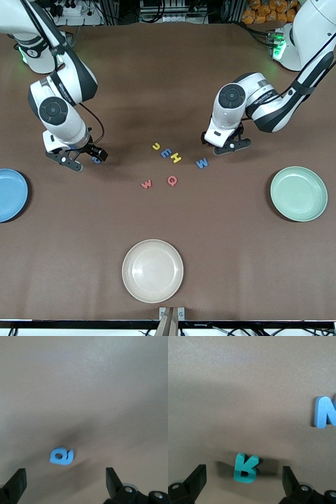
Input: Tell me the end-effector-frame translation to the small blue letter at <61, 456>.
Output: 0.9 cm to the left; 0.0 cm up; 4.2 cm forward.
